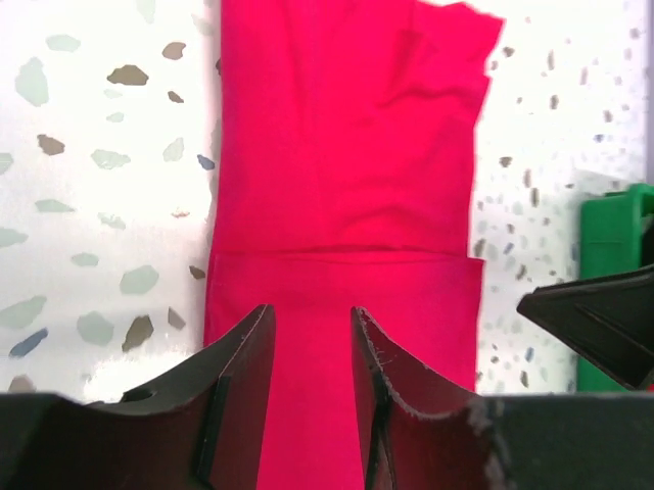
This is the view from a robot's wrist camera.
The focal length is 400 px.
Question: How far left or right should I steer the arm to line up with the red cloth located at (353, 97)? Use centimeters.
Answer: right: 2.3

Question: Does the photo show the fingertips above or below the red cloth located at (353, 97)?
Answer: below

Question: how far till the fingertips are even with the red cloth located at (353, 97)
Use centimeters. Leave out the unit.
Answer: 17.8

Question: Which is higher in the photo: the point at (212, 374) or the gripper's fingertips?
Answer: the gripper's fingertips

